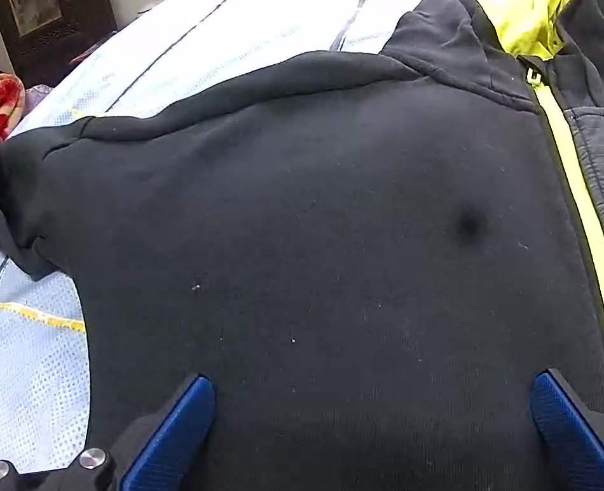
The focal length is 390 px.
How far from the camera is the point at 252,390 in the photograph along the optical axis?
0.107m

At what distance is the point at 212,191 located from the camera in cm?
15.1

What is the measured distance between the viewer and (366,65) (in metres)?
0.190

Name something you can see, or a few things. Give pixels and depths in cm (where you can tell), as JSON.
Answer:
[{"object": "pale blue bed cover", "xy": [9, 380]}, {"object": "black zip-up hoodie", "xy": [340, 246], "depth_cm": 12.5}, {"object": "yellow zipper", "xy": [594, 246], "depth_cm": 11.3}, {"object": "yellow-lined hood", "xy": [531, 4], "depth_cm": 19.0}]

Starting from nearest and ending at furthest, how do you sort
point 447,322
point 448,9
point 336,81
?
point 447,322 < point 336,81 < point 448,9

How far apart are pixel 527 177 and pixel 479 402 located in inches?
3.63

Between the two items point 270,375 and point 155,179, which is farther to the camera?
point 155,179

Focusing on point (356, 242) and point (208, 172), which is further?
point (208, 172)

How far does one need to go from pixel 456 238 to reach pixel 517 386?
0.052 m

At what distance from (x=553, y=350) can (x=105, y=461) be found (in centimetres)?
12.1

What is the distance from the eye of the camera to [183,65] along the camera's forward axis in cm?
26.9

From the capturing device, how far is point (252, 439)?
0.099 meters

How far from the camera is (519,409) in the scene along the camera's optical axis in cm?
8.7

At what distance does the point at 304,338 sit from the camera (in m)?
0.112

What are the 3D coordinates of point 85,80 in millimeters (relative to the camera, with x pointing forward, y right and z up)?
(292, -200, 146)

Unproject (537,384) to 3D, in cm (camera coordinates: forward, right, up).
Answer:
(8.8, 6.2, -3.8)

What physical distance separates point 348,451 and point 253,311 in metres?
0.051

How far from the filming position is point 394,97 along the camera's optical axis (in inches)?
6.72
